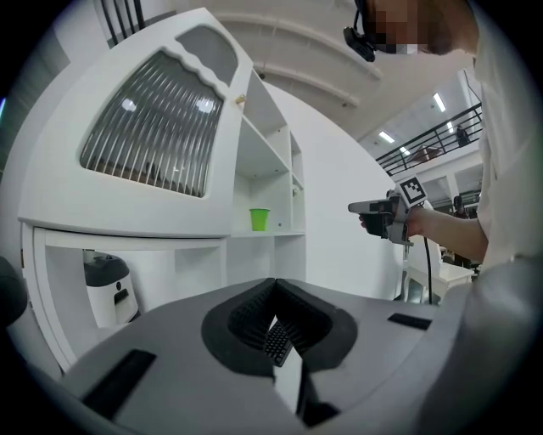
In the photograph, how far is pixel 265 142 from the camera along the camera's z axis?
415 mm

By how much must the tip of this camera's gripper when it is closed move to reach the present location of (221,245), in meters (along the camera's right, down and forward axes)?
(-0.108, 0.005, 0.128)

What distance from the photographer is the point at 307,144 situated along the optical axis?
110.0cm

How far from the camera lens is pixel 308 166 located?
1030mm

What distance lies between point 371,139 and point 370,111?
1.050 metres

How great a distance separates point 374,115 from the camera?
286.5cm

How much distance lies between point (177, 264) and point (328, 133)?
1760mm

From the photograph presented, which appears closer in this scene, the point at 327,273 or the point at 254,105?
the point at 254,105

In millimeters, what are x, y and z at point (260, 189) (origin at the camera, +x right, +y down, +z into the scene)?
(-71, -141, 703)

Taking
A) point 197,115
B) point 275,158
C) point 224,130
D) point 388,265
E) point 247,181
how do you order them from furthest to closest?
1. point 388,265
2. point 247,181
3. point 275,158
4. point 224,130
5. point 197,115

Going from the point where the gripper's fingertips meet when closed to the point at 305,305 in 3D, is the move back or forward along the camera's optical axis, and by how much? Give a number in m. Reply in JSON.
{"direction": "back", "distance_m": 0.040}

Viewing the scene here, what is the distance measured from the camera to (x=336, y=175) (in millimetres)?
1164

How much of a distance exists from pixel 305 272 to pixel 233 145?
0.852m

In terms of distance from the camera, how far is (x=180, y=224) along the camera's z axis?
15.7cm

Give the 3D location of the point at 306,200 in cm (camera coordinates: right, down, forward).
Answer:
(25.5, -10.8, 94.3)

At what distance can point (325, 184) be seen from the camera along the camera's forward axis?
1068 millimetres

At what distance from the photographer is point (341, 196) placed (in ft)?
3.695

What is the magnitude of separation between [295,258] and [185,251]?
728mm

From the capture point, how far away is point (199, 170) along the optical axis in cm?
19.4

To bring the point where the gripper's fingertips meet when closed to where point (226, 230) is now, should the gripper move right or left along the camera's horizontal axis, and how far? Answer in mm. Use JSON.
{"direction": "left", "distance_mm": 95}

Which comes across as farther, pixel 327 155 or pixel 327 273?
pixel 327 155

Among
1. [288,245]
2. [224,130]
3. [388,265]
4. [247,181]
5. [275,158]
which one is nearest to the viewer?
[224,130]

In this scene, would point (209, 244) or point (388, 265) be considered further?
point (388, 265)

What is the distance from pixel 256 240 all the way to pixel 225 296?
0.857m

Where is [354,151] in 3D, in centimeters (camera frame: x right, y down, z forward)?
(108.2, -84.6, 143.6)

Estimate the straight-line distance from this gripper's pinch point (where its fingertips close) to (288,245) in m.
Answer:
0.816

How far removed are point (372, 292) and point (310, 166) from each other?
1.575 m
